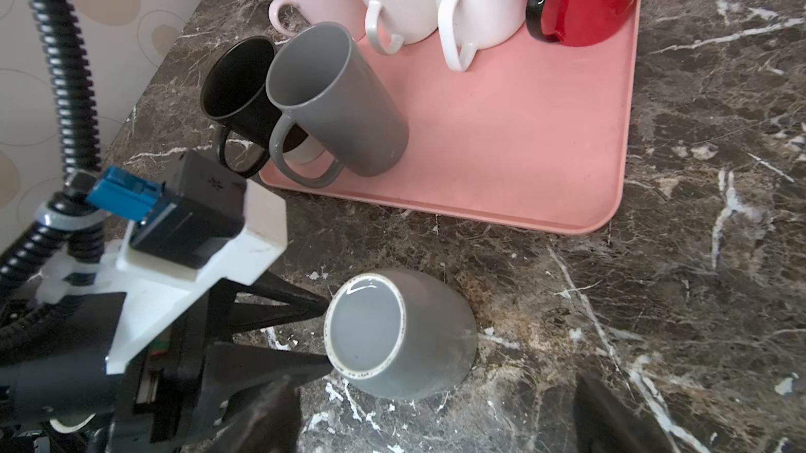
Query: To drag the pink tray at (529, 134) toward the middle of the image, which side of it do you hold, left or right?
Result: left
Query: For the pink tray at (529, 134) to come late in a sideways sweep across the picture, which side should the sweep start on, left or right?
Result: left
